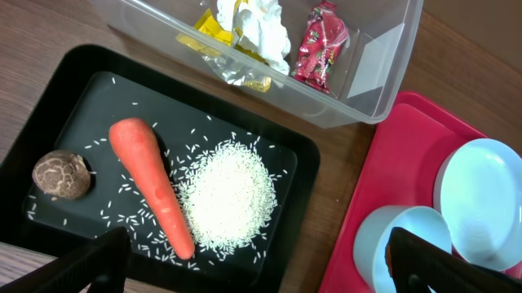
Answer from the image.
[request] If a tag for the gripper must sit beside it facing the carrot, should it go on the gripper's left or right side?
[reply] Left
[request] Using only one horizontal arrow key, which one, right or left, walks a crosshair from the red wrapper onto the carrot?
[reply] Left
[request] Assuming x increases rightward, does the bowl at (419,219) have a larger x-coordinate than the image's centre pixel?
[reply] Yes
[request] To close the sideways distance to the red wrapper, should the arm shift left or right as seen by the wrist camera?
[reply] Right
